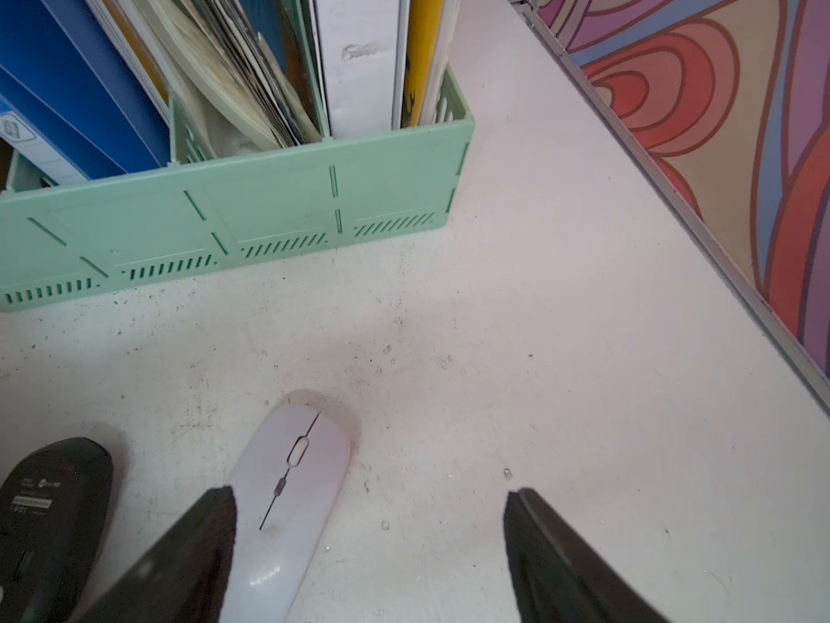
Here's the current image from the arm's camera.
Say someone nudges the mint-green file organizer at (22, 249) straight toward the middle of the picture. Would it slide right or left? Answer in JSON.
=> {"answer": "right"}
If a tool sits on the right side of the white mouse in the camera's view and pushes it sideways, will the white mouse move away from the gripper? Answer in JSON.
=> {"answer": "yes"}
